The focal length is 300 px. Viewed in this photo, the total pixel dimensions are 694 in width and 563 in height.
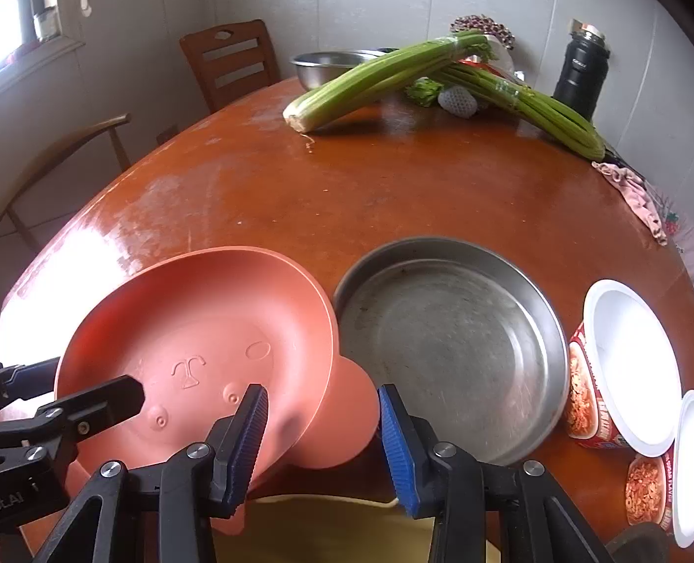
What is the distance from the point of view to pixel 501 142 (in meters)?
0.370

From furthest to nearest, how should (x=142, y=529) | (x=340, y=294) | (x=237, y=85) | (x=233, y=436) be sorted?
(x=237, y=85), (x=340, y=294), (x=233, y=436), (x=142, y=529)

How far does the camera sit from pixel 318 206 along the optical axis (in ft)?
0.771

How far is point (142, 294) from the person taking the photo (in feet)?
0.488

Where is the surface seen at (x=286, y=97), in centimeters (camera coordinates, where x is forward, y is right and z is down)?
(42.5, -9.1, -30.4)

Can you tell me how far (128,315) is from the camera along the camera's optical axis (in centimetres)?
14.4

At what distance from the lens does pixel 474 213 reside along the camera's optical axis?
24.6 cm

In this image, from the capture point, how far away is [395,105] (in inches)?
16.29

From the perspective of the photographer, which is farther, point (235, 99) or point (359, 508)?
point (235, 99)

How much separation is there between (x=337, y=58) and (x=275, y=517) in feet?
1.969

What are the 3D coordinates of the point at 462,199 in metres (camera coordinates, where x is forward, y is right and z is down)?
(0.258, 0.106, -0.077)

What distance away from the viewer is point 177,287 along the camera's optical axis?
15.7cm

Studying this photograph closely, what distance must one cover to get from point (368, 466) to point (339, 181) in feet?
0.731

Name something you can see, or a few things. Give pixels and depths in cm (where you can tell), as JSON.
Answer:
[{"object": "steel bowl", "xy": [325, 65], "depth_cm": 35.2}, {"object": "black flask", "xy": [582, 70]}, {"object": "wide steel pan", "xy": [454, 341], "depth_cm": 16.4}]

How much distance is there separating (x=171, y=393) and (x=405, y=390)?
120 millimetres

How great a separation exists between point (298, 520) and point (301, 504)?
1.2 centimetres

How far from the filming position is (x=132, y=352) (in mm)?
139

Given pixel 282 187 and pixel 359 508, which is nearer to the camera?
pixel 359 508
